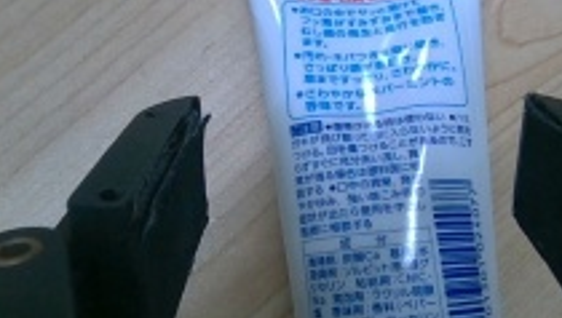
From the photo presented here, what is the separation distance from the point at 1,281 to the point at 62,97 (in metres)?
0.096

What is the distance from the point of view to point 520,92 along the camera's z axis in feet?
0.483

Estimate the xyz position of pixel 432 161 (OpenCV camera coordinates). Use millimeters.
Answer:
(32, 0, 124)

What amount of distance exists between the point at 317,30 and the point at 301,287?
0.193ft

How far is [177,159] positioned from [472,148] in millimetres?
69

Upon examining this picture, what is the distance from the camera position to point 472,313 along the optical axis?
118mm

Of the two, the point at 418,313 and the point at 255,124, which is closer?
the point at 418,313

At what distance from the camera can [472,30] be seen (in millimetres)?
130

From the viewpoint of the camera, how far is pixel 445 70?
0.417 feet

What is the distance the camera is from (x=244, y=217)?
14.8cm

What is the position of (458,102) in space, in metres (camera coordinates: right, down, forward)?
(0.039, -0.012, 0.126)

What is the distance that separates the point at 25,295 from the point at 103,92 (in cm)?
9.7

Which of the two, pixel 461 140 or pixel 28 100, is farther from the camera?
pixel 28 100

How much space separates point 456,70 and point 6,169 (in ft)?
0.372

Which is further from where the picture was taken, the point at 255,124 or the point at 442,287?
the point at 255,124

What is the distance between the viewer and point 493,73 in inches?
5.82

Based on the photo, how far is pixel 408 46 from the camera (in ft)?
0.426

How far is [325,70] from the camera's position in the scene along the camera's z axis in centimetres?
13.3

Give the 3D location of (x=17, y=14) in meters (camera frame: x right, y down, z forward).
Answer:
(-0.070, -0.038, 0.153)

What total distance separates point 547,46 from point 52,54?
130 mm

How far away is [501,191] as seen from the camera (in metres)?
0.146
